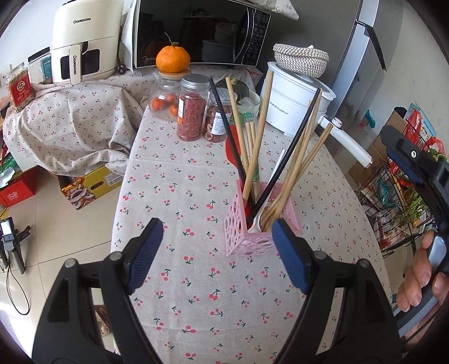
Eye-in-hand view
estimated width of the holder stand jars - 5.5 centimetres
the pink perforated holder depth value - 18.5 centimetres
lens-to-holder stand jars distance - 32.6 centimetres
